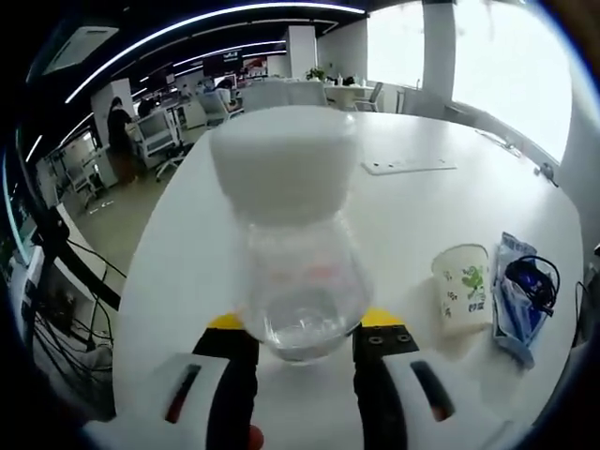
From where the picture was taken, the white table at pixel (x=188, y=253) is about 9.4 in away.
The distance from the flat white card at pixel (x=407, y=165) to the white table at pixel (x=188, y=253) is 18.4 in.
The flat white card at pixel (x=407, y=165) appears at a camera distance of 15.9 in.
